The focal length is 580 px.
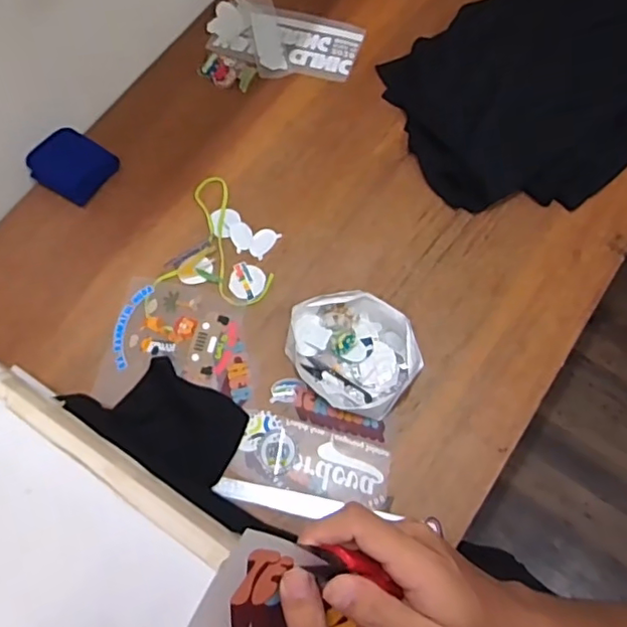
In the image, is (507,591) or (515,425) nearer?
(507,591)

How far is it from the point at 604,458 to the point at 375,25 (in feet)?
4.120

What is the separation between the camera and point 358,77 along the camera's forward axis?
1.084 metres

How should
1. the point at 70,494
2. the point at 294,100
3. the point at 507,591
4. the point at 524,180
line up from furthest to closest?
1. the point at 294,100
2. the point at 524,180
3. the point at 70,494
4. the point at 507,591

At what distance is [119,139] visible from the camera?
1055 mm

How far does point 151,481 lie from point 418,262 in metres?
0.525

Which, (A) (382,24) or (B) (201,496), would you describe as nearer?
(B) (201,496)

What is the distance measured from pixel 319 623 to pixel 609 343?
65.10 inches

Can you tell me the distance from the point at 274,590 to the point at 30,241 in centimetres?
89.9

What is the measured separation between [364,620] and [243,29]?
1.120 meters

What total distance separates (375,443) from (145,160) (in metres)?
0.631

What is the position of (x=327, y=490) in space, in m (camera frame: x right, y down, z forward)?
(0.020, 0.251, 0.803)

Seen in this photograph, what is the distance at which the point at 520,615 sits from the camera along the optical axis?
12.36 inches

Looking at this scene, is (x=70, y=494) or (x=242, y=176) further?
(x=242, y=176)

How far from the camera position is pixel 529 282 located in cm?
91.1

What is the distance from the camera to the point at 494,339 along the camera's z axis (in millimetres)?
875

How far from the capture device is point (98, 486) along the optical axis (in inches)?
25.55

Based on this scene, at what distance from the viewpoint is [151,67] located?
1121 mm

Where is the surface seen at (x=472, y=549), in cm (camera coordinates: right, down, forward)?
(23.2, 34.4, 82.0)

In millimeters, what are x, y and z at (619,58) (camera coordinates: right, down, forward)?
(513, -424, 975)

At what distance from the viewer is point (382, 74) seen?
108.0cm

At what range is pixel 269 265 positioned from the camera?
94.8 cm

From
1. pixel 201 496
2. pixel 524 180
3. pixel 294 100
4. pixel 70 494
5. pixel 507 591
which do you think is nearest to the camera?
pixel 507 591
